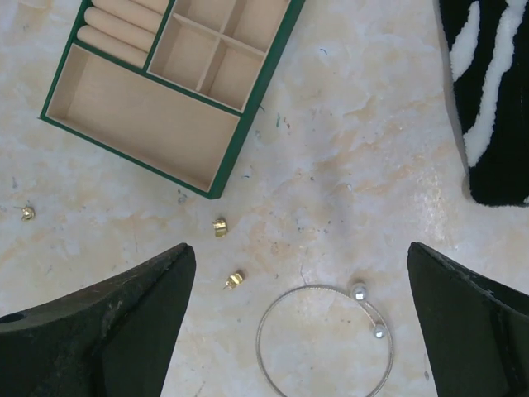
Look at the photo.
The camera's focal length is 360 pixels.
(1) How far in the gripper's pointing direction does the box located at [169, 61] lie beyond the fingertips?
A: 32.5 centimeters
B: 11.1 centimeters
C: 19.0 centimeters
Solution: C
(2) How far left or right of the fingertips is the box?
A: left 10.8 centimeters
B: right 10.8 centimeters
Solution: A
